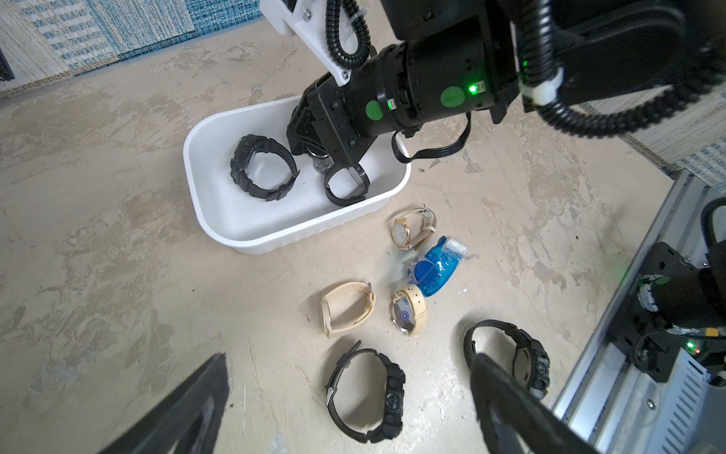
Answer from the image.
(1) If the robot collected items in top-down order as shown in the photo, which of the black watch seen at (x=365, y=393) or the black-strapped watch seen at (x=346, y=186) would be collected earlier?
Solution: the black-strapped watch
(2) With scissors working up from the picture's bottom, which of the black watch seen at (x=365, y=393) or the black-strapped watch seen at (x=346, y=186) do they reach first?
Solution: the black watch
